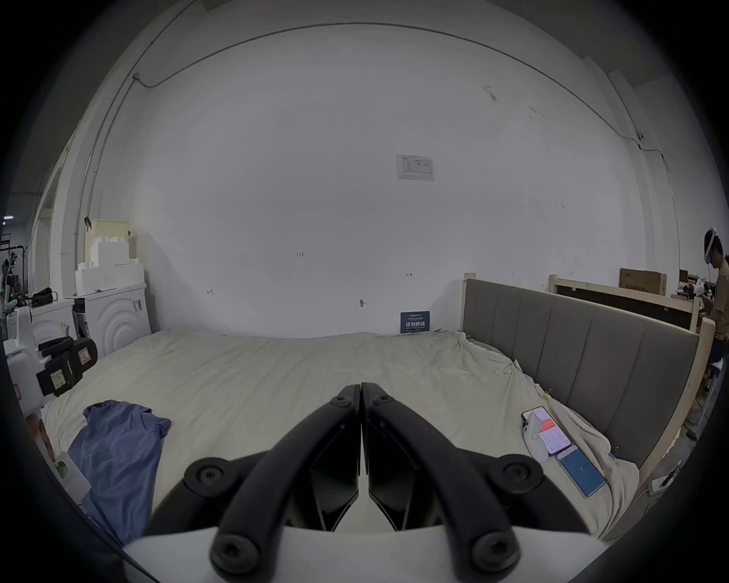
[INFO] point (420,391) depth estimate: 61.6 centimetres
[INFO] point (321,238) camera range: 115.9 centimetres
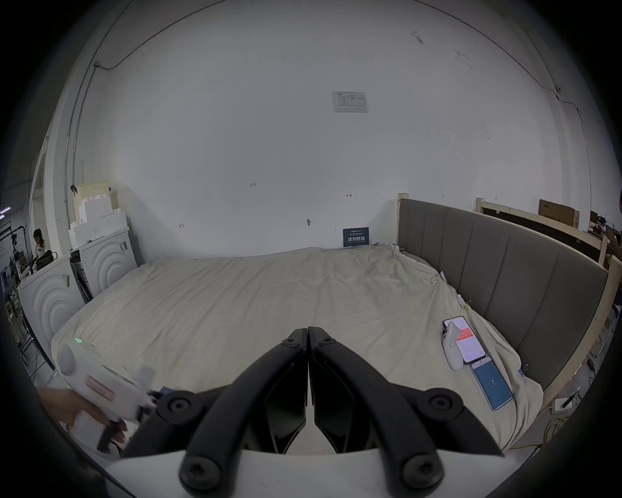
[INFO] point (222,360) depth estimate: 40.0 centimetres
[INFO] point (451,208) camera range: 57.4 centimetres
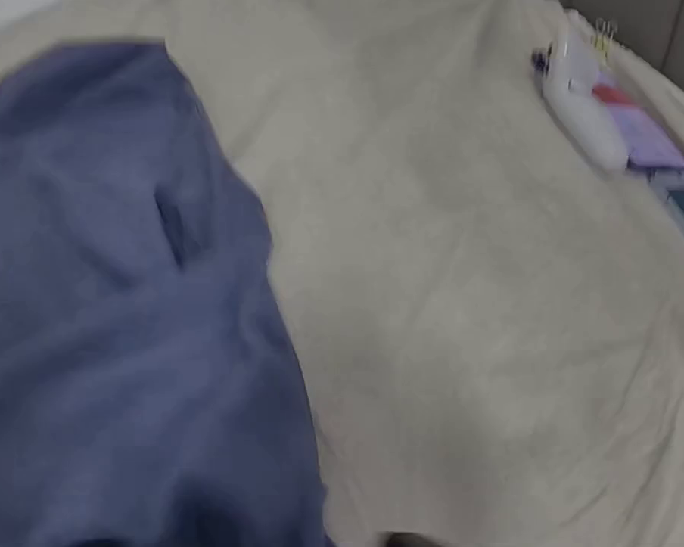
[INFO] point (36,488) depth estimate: 14.8 centimetres
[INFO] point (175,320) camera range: 20.6 centimetres
